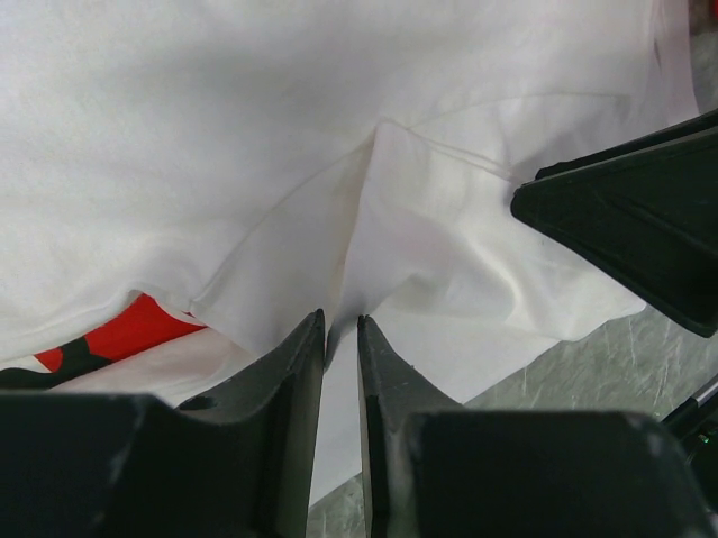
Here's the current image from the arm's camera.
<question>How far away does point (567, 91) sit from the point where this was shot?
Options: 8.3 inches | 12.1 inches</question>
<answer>8.3 inches</answer>
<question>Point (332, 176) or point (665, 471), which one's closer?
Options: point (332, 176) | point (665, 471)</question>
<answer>point (665, 471)</answer>
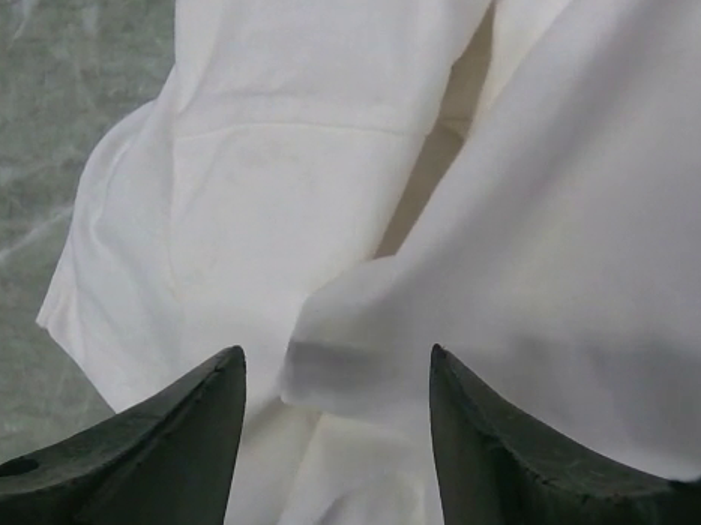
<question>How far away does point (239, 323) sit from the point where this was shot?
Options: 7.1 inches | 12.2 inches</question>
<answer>7.1 inches</answer>
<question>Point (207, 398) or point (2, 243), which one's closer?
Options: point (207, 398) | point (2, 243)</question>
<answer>point (207, 398)</answer>
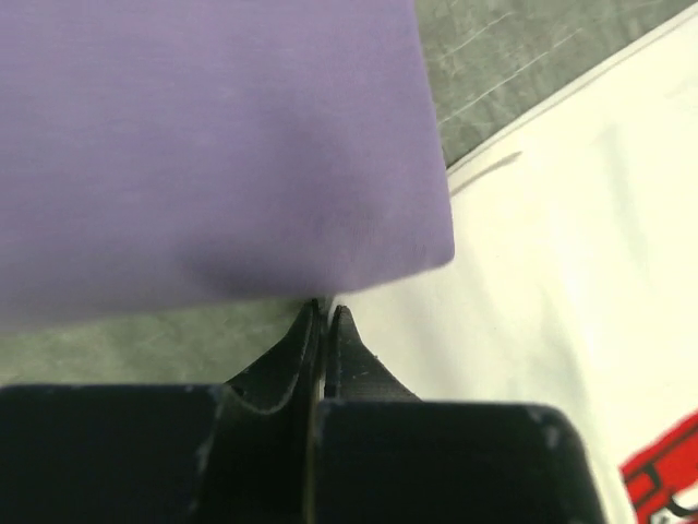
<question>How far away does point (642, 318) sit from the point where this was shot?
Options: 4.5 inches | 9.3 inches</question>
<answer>9.3 inches</answer>
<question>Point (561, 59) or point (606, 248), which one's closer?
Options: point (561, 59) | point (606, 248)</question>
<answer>point (561, 59)</answer>
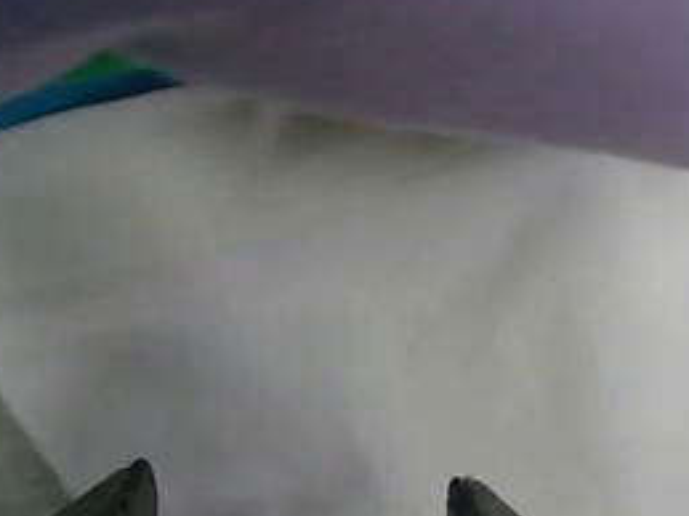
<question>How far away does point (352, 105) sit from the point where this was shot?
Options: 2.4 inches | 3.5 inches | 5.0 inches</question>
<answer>3.5 inches</answer>
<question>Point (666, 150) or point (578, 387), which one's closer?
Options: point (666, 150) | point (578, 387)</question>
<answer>point (666, 150)</answer>
